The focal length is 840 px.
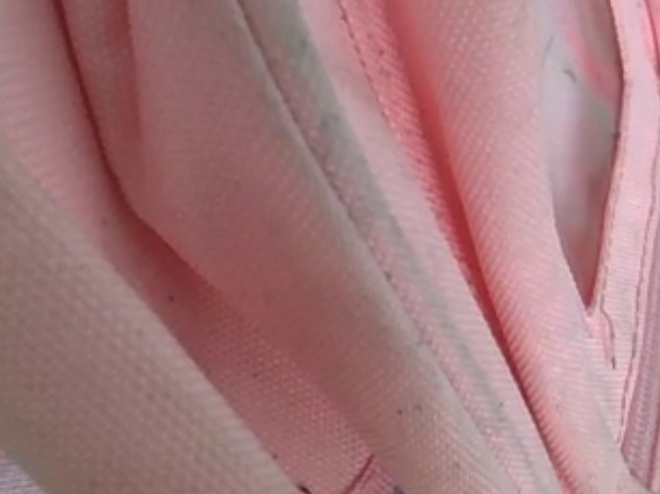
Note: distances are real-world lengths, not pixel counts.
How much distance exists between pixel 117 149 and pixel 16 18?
17mm

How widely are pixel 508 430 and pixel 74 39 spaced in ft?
0.203

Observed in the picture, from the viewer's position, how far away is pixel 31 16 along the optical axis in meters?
0.076

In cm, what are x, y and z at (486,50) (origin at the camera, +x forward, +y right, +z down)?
(10.9, 2.0, -2.5)

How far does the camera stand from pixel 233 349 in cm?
9.9

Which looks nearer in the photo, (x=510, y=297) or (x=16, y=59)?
(x=16, y=59)

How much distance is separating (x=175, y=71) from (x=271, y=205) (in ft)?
0.052

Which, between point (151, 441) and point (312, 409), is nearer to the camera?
point (151, 441)

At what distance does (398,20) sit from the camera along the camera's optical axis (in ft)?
0.358

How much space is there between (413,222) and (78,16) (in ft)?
0.127

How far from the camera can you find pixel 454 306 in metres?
0.089

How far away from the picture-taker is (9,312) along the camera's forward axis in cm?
6.5

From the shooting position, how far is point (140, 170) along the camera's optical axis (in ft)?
0.285

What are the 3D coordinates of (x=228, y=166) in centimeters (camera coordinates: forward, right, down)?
(8.3, -1.0, -0.8)

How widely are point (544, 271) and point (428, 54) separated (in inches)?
1.33

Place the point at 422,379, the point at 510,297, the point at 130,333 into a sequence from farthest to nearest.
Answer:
the point at 510,297
the point at 422,379
the point at 130,333

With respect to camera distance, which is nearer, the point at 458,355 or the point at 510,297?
the point at 458,355

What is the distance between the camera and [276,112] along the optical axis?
8.0 centimetres

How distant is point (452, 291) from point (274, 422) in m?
0.029

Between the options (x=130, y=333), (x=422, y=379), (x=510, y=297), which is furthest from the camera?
(x=510, y=297)

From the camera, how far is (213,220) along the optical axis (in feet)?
0.284

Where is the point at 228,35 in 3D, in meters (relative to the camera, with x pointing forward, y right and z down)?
(0.079, -0.009, -0.020)

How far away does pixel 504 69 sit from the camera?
0.360 feet
